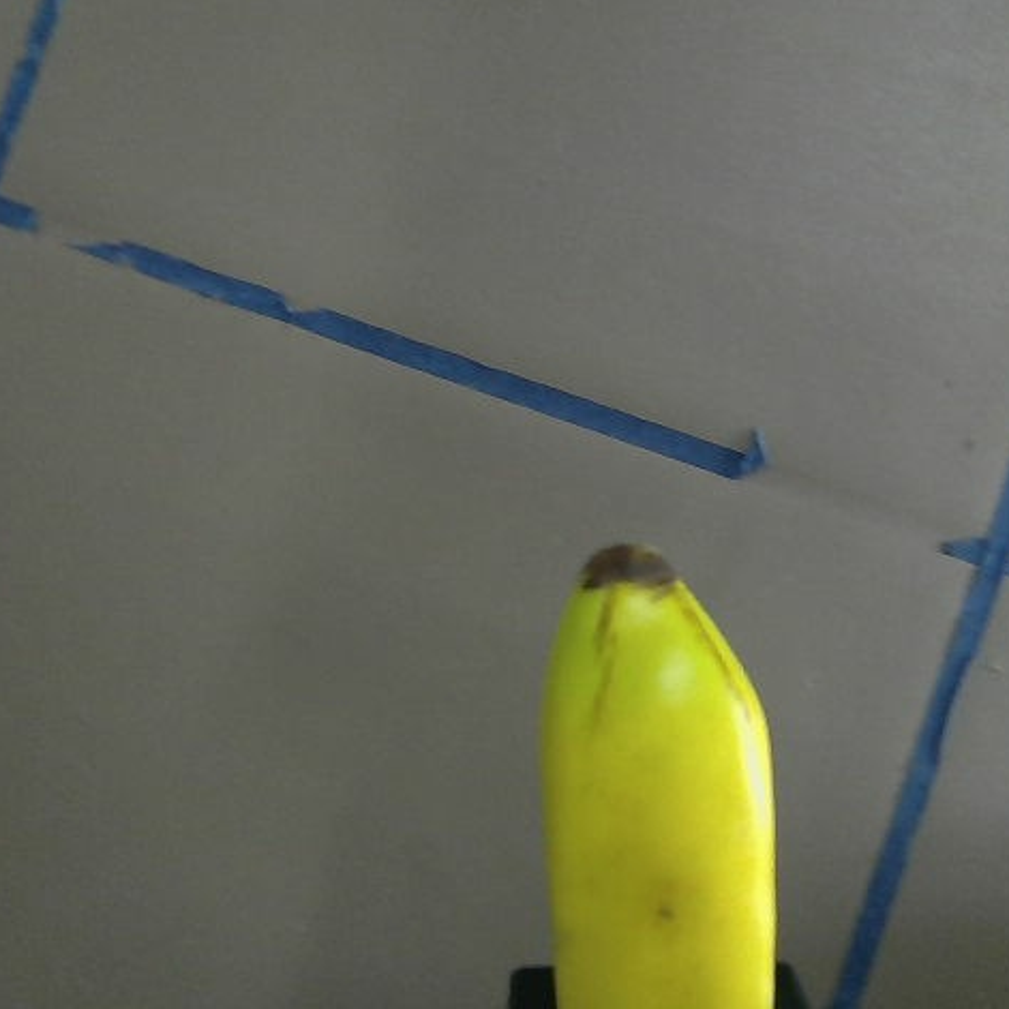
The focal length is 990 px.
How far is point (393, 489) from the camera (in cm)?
36.1
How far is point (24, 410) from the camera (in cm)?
37.0
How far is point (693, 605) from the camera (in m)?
0.125
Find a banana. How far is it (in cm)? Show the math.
Pixel: (656, 763)
Edges: (543, 776), (770, 776)
Size in pixels = 770 - 543 = 227 px
Physical size ≈ 2.7 cm
Distance from the camera = focal length × physical size / size in pixels = 990 × 2.7 / 227 = 11.8 cm
